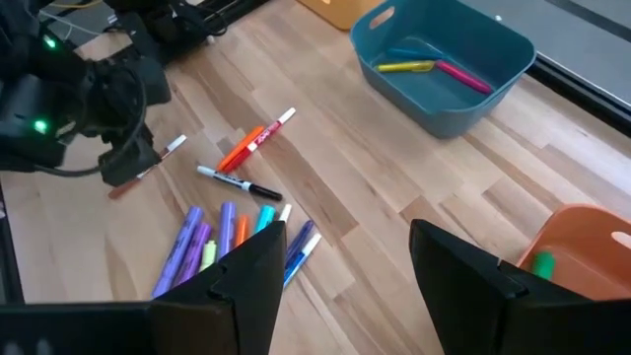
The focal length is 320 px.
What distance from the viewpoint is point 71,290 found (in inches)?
16.20

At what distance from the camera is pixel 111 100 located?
349 millimetres

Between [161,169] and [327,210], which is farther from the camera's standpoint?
[161,169]

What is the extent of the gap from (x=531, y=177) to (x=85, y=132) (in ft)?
1.705

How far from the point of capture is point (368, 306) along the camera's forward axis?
34.8 centimetres

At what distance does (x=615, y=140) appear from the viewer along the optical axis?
0.382 m

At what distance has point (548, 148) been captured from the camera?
15.41 inches

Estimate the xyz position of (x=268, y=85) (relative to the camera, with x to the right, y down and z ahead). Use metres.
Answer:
(-0.084, -0.150, 0.514)

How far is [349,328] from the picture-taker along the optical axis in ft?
1.118

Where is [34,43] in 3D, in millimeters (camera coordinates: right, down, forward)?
(-247, -116, 272)

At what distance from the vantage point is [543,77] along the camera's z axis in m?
0.430

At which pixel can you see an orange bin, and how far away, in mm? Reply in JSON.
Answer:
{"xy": [582, 247], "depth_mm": 323}

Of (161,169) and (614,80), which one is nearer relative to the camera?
(161,169)

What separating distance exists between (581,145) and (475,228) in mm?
173

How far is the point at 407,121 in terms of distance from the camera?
44.1cm

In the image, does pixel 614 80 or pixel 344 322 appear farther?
pixel 614 80

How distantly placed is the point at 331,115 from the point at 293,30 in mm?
206

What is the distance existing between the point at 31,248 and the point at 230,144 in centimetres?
31.8
